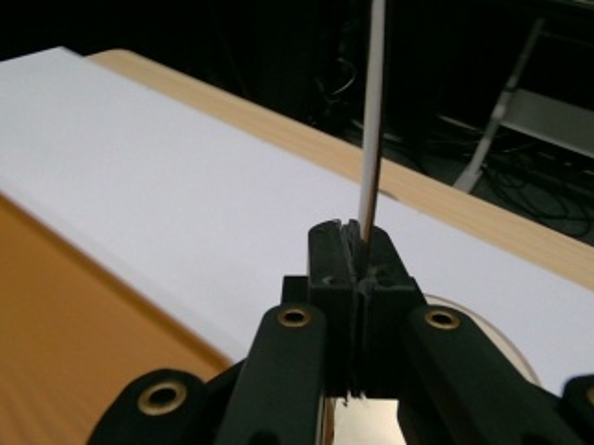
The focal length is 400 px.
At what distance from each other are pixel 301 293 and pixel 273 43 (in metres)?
1.431

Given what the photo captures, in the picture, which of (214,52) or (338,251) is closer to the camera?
(338,251)

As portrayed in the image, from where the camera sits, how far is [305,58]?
1367 millimetres

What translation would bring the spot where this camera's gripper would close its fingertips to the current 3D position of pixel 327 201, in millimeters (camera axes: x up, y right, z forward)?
(28, 20, 294)

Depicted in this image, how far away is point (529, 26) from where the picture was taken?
4.858 feet

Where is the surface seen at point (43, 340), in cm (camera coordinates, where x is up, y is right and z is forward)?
(-7.9, -16.9, 27.1)

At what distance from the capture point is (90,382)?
252 millimetres

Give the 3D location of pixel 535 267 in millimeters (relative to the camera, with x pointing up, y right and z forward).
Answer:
(-41, 216, 360)

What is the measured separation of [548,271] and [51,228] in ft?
1.418

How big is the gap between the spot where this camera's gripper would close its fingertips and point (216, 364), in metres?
0.184

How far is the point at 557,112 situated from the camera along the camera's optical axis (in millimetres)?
1359

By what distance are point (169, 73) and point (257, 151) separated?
0.923 ft

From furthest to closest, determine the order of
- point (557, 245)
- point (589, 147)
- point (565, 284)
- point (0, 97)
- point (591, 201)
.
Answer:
point (591, 201) → point (589, 147) → point (0, 97) → point (557, 245) → point (565, 284)

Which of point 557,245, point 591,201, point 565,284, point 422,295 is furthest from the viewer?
point 591,201

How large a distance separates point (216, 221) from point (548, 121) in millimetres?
1439

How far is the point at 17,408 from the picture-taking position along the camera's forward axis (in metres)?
0.238

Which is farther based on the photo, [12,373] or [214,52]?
[214,52]

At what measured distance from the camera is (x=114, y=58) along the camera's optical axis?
66.0 centimetres

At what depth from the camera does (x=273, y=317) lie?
0.070 meters

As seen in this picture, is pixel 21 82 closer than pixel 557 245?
No

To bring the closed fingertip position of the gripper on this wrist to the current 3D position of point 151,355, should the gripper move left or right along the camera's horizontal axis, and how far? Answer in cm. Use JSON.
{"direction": "left", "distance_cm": 10.7}

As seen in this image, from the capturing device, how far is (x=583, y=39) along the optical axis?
1356mm

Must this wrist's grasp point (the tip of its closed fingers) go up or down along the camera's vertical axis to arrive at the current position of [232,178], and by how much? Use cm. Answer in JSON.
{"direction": "up", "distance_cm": 5.2}

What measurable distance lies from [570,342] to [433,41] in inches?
49.37

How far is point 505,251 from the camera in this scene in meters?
0.372

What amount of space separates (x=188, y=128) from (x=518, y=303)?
395 mm

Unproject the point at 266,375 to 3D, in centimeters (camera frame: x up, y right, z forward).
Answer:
(-2.2, -0.4, 5.7)
